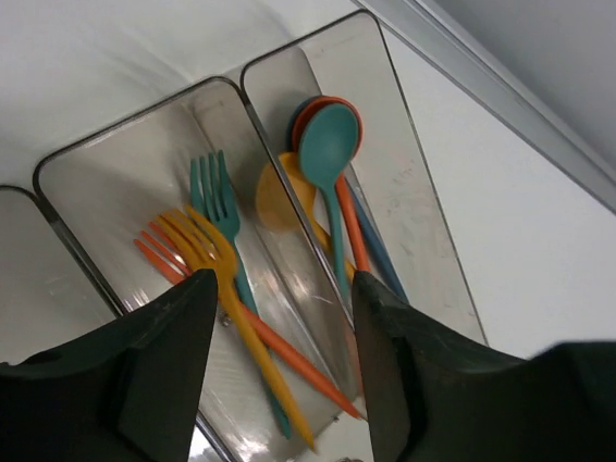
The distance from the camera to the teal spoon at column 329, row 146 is 22.8 centimetres.
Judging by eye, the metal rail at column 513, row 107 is 37.6 centimetres from the camera.
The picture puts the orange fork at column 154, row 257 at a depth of 20.4 centimetres.
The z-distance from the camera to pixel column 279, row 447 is 26.1 centimetres.
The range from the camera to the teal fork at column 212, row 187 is 21.3 centimetres.
